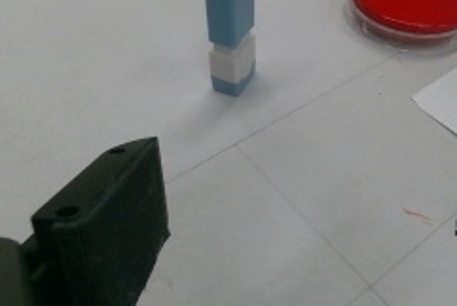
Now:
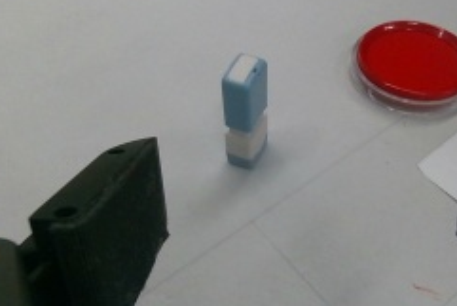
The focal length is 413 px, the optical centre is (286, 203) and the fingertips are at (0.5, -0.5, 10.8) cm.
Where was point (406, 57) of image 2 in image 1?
out of view
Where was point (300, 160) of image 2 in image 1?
[289, 89]
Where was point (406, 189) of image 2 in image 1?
[400, 119]
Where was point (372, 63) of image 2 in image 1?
out of view
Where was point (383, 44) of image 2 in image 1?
out of view
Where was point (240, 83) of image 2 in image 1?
out of view
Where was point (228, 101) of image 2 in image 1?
[211, 9]
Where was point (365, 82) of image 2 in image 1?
[359, 16]
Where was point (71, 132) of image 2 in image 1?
[53, 58]
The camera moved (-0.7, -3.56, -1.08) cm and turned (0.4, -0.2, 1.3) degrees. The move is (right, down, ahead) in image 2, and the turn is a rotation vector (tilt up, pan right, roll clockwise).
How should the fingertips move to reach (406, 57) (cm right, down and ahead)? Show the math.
In image 1: out of view, so can't triangulate
Depth ~ 26.1 cm
Right of the camera = (x - centre x) * depth / focal length = (406 - 286) * 26.1 / 413 = 7.6 cm
Down from the camera = (y - centre y) * depth / focal length = (57 - 203) * 26.1 / 413 = -9.2 cm
Offset = (right, down, depth) - fingertips = (7.6, -9.2, 26.1) - (0.5, -0.5, 10.8) = (7.1, -8.7, 15.3) cm
Would closing now pinch that exact spot? no
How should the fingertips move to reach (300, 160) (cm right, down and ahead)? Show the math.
In image 1: (289, 89)
Lens distortion: small
Without the rotation = (289, 89) rotated by (-0.4, 0.2, -1.3) degrees = (288, 92)
Shift in y = 92 - 160 = -68 px
Pixels from centre = 92 - 203 = -111 px
Depth = (focal length * move down - pixels from centre * move ahead) / shift = (413 * (-3.56) - (-111) * (-1.08)) / (-68) = (-1470.28 - 119.88) / (-68) = -1590.16 / (-68) = 23.4 cm
Right of the camera = (x - centre x) * depth / focal length = (300 - 286) * 23.4 / 413 = 0.8 cm
Down from the camera = (y - centre y) * depth / focal length = (160 - 203) * 23.4 / 413 = -2.4 cm
Offset = (right, down, depth) - fingertips = (0.8, -2.4, 23.4) - (0.5, -0.5, 10.8) = (0.3, -1.9, 12.6) cm
Would closing now pinch that exact spot? no
